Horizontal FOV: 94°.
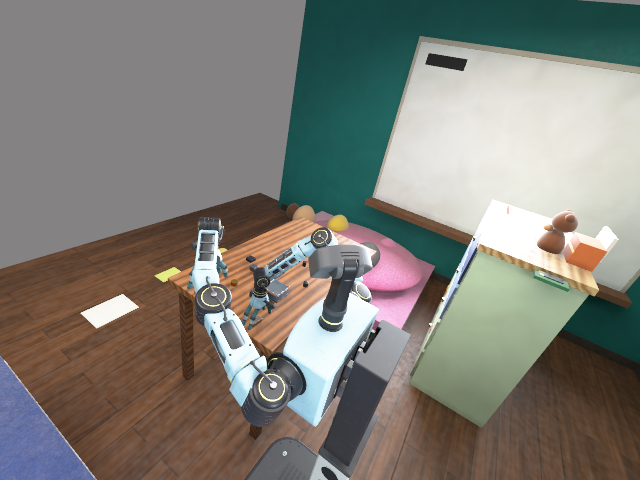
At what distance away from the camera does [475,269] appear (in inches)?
67.05

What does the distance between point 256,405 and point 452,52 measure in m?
3.275

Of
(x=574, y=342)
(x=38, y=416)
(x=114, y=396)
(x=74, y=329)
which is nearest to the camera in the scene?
(x=38, y=416)

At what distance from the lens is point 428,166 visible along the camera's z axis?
3.192 metres

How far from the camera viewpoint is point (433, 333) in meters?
2.017

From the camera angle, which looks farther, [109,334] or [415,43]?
[415,43]

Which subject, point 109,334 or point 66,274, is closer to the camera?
point 109,334

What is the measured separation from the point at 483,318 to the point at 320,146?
2.791 m

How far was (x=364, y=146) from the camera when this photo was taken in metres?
3.500

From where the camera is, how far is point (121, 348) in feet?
6.631

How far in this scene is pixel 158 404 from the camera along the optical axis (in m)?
1.757

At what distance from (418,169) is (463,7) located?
143.5cm

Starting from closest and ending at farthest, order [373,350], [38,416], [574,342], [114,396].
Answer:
[373,350] → [38,416] → [114,396] → [574,342]

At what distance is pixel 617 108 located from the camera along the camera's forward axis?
2.329 metres

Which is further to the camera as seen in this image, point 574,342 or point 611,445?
point 574,342

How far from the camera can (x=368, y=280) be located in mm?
2755

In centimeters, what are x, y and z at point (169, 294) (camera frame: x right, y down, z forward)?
(-127.8, 46.3, 253.5)

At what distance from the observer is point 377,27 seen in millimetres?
3025

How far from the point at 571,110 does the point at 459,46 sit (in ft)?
3.582

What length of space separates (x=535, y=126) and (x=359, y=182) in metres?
1.784

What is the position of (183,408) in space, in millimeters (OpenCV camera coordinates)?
(-807, 996, 1765)

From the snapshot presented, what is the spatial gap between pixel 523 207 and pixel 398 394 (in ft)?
6.948

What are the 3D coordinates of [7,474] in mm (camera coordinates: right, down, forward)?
(-1008, 757, 963)
